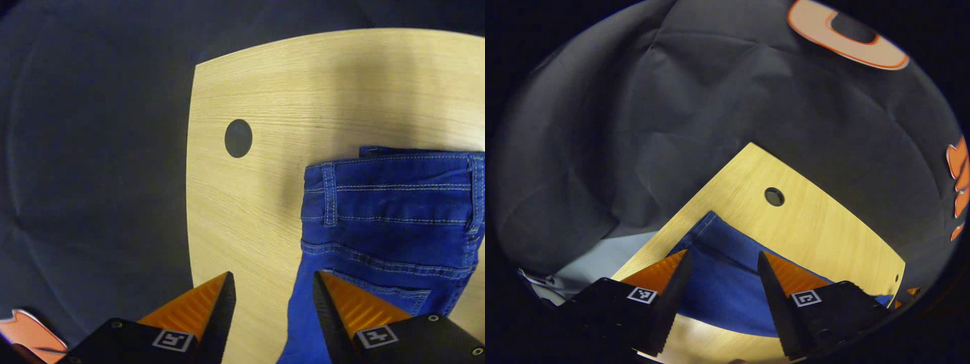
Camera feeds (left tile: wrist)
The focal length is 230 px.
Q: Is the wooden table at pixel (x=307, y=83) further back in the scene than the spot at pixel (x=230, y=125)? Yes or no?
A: no
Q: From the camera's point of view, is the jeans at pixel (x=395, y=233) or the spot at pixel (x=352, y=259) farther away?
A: the spot at pixel (x=352, y=259)
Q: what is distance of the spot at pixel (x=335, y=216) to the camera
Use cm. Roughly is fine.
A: approximately 20 centimeters
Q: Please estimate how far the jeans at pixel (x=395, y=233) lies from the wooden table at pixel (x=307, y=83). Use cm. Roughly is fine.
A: approximately 19 centimeters
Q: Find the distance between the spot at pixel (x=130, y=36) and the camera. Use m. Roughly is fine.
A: approximately 0.22 meters
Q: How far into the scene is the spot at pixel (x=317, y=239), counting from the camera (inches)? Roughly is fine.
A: approximately 9 inches
